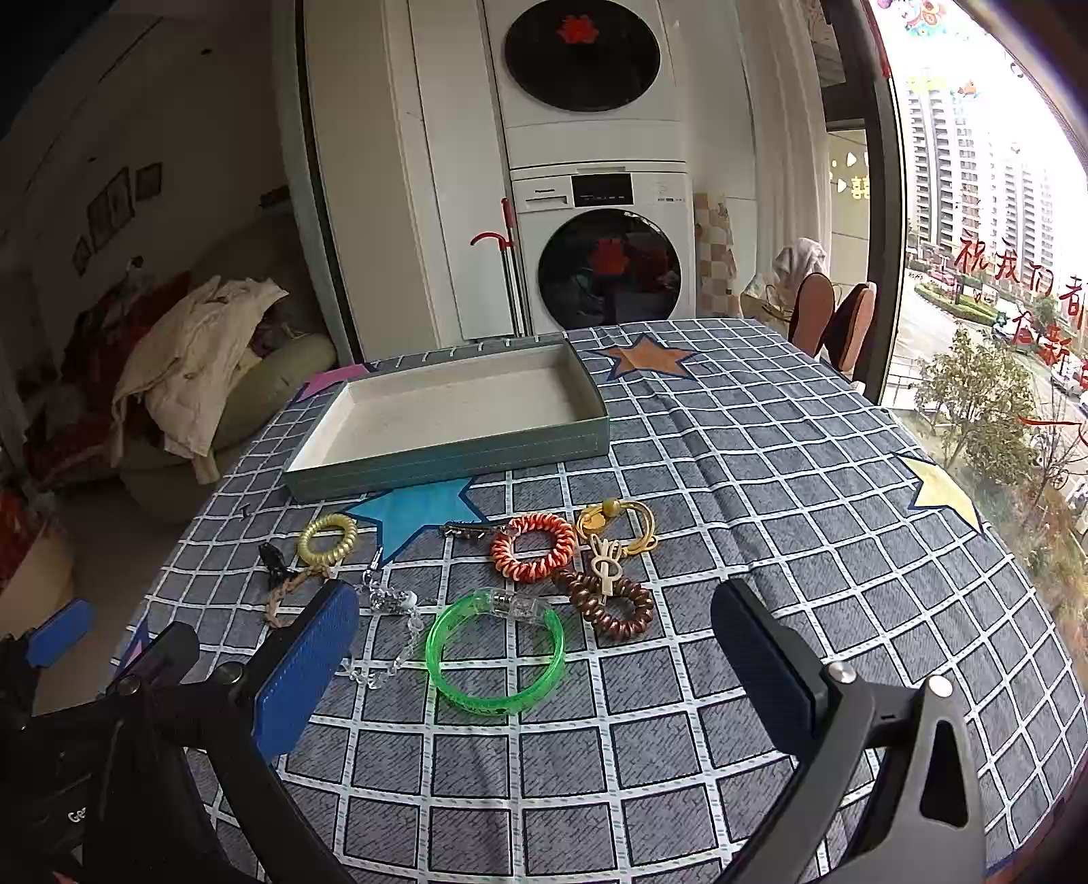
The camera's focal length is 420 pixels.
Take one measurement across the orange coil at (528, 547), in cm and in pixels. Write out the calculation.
True size ≈ 5.6 cm
Endpoints: (496, 568), (568, 523)
Apparent size = √((568 - 496)² + (568 - 523)²) = 85 px
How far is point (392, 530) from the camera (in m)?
0.306
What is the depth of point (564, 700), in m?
0.184
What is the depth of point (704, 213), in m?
1.208
